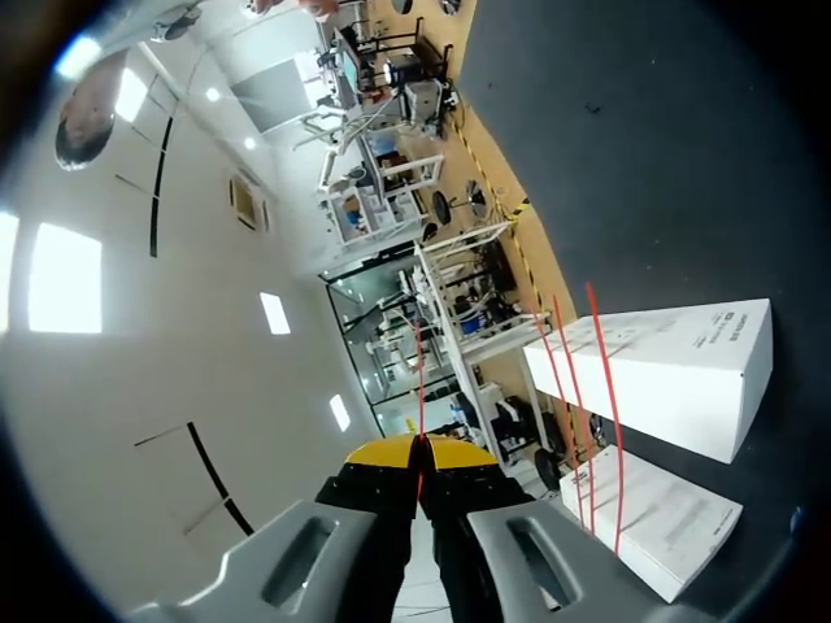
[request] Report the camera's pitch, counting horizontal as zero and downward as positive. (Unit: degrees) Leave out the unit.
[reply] 5
